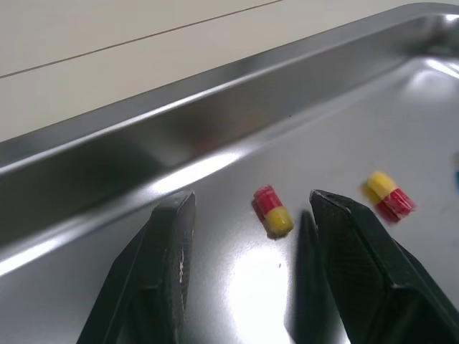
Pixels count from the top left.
The capsule @ (277,222) — real length? Measure in centimetres. No need to be exact. Leave out the unit.
Answer: 2
Report the depth value at the capsule @ (277,222). Measure in centimetres. No need to be exact. Leave out the unit.
Answer: 10
